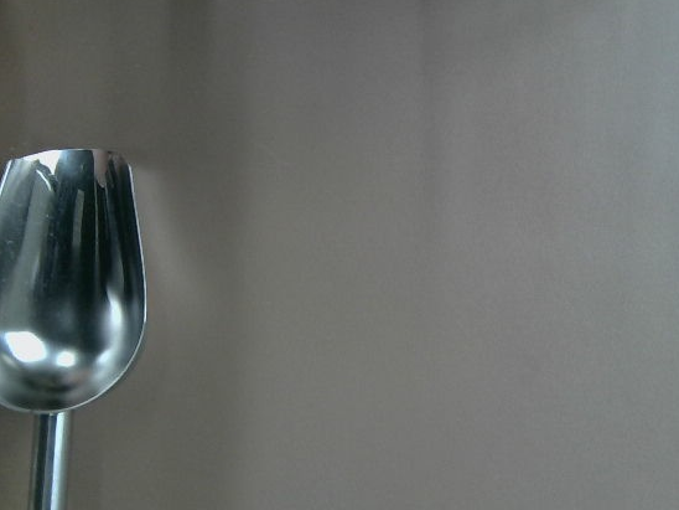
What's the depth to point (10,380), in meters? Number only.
0.306

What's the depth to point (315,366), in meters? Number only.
0.347

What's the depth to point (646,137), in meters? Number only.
0.342

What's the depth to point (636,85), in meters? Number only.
0.341

